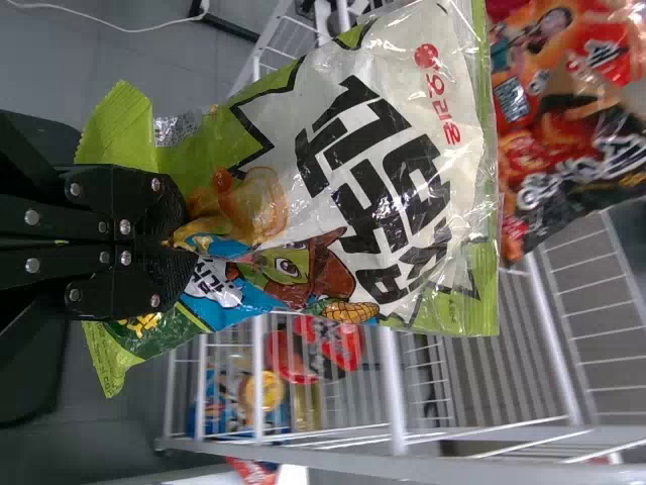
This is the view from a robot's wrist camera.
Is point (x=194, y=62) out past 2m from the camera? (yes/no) No
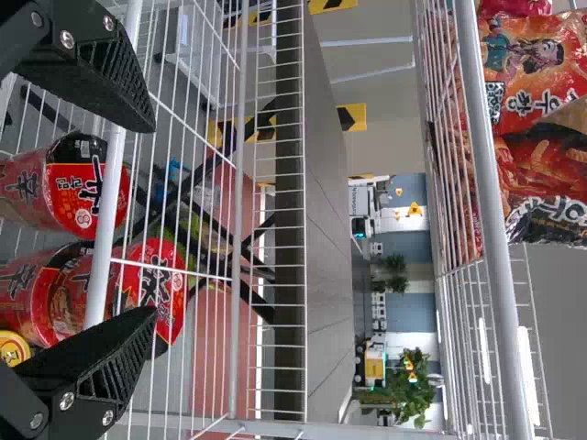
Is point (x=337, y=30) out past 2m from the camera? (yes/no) No
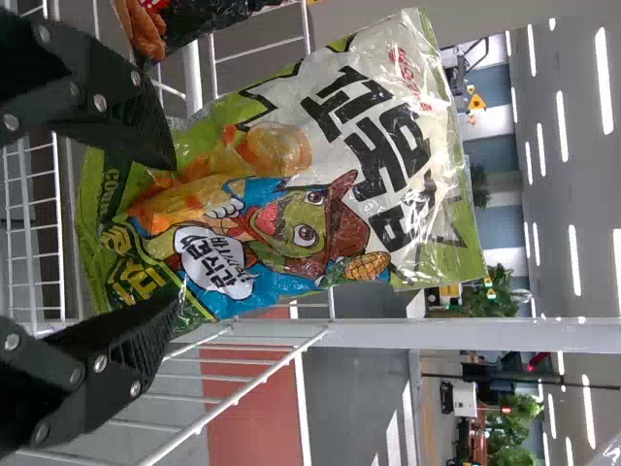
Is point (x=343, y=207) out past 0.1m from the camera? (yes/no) Yes
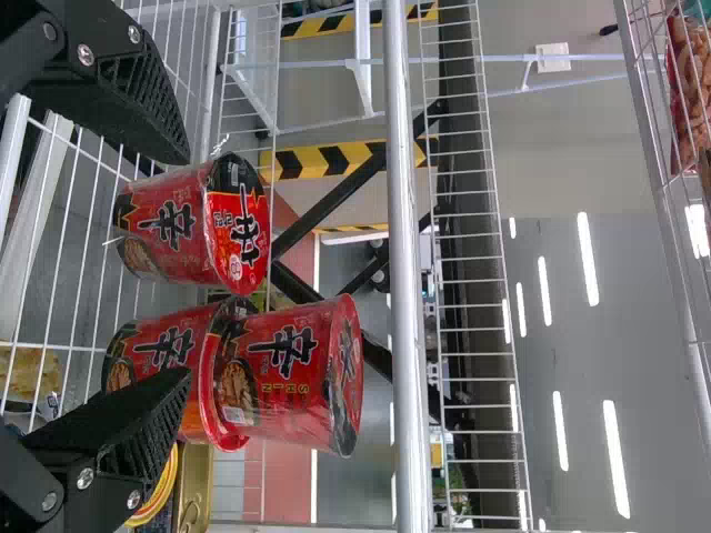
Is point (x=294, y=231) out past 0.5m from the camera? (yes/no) Yes
